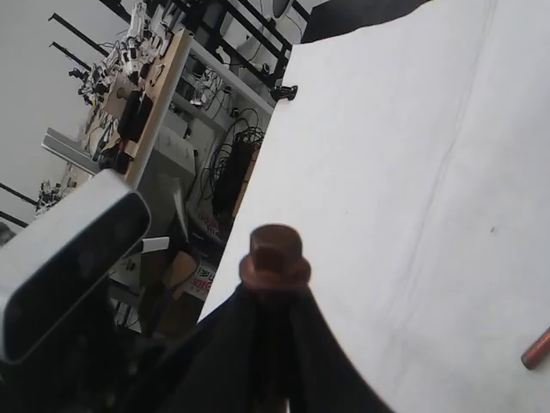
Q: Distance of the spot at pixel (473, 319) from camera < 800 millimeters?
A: yes
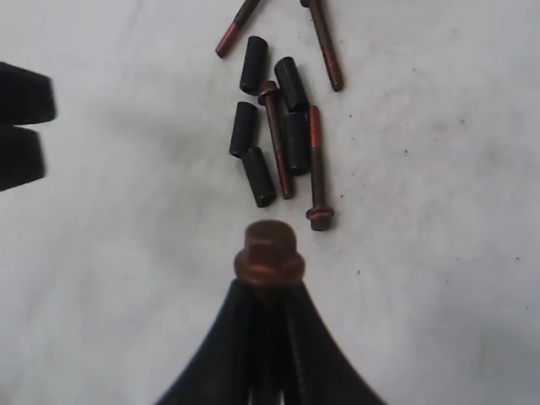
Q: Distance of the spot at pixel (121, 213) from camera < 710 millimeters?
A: yes
